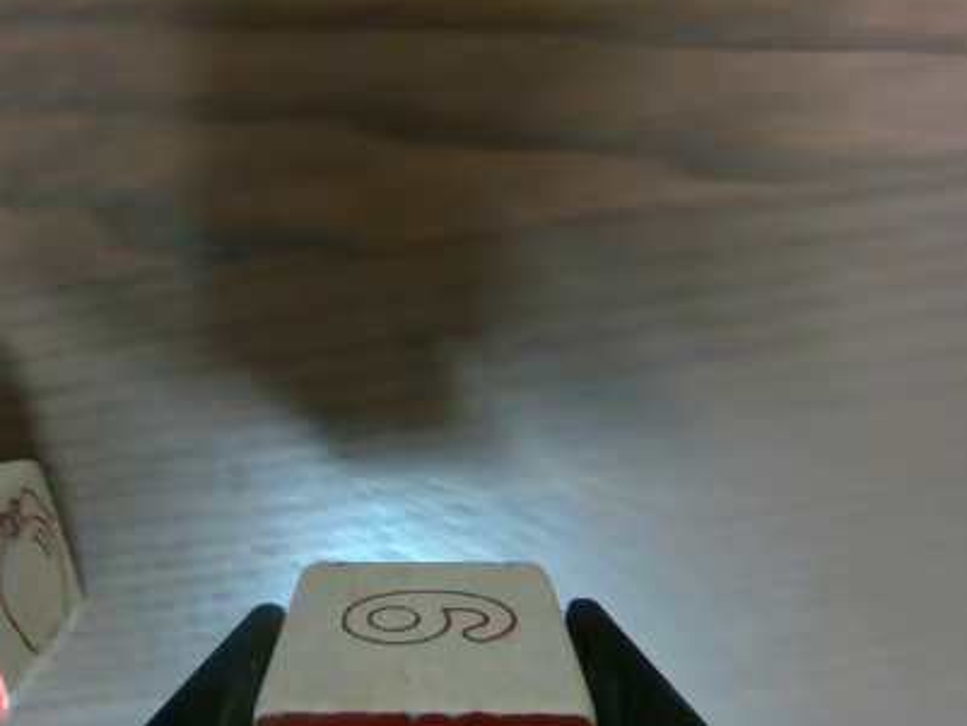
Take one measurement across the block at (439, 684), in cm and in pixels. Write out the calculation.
Physical span ≈ 3.0 cm
Opposite edges: (264, 684), (584, 684)
Span in the image = 584 - 264 = 320 px
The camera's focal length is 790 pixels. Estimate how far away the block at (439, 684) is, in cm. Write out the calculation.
Distance = focal length · physical span / span in the image = 790 · 3.0 / 320 = 7.4 cm
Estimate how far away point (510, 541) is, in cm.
13.9
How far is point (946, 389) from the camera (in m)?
0.14
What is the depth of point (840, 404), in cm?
13.7
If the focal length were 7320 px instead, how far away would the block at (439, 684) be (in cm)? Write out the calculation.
Distance = focal length · physical span / span in the image = 7320 · 3.0 / 320 = 68.6 cm
